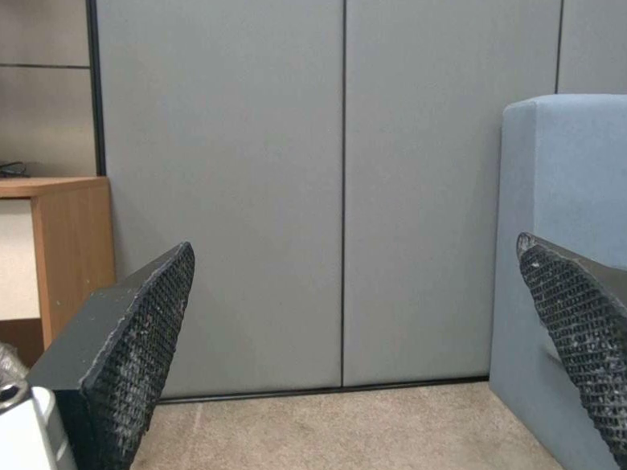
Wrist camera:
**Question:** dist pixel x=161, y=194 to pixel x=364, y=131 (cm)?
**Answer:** 45.1 cm

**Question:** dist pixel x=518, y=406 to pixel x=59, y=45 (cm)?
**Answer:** 110.6 cm

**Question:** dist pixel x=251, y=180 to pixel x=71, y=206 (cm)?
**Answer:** 33.7 cm

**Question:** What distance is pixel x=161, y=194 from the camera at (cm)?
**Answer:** 85.8 cm

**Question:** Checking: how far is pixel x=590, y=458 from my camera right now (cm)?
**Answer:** 62.4 cm

